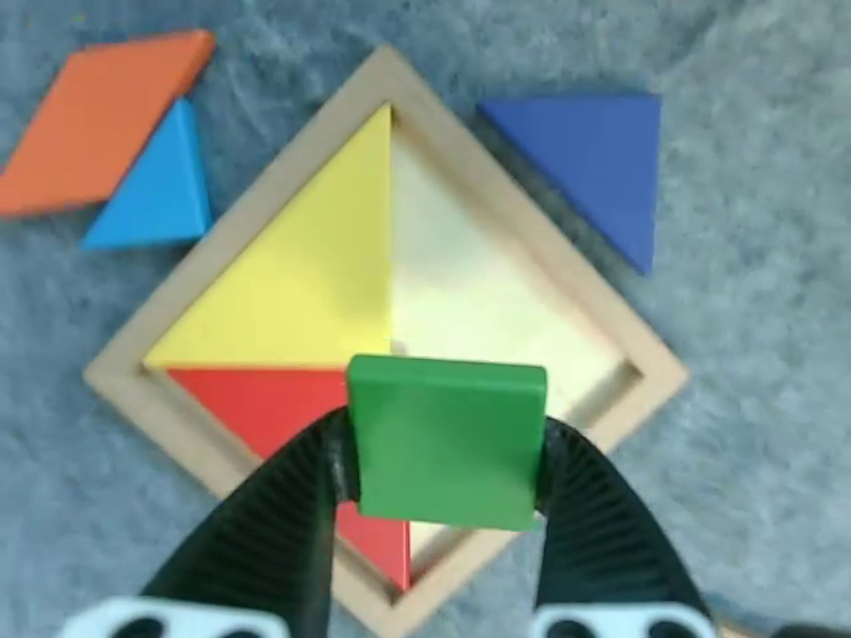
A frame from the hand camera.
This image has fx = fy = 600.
Moving the green square over to the yellow triangle seen at [293, 287] requires a horizontal shift in the frame to the left.
from the camera's view, the dark blue triangle seen at [593, 153] is, relative to the light blue triangle seen at [153, 186], on the right.
toward the red triangle seen at [273, 399], the camera-relative depth direction for the green square: farther
From the yellow triangle seen at [293, 287], the spot where the wooden tray seen at [640, 380] is lies, in the camera's frame, 9.6 cm right, 2.6 cm down and 0.9 cm forward.
If the orange parallelogram were picked up and set down at the yellow triangle seen at [293, 287], it would have traveled across the image to the right.
In the camera's frame, moving the light blue triangle seen at [153, 186] to where the red triangle seen at [273, 399] is takes 2.8 cm right, 5.7 cm down and 1.0 cm forward.
The answer for where the yellow triangle seen at [293, 287] is vertically in the image relative to the dark blue triangle seen at [593, 153] is down.
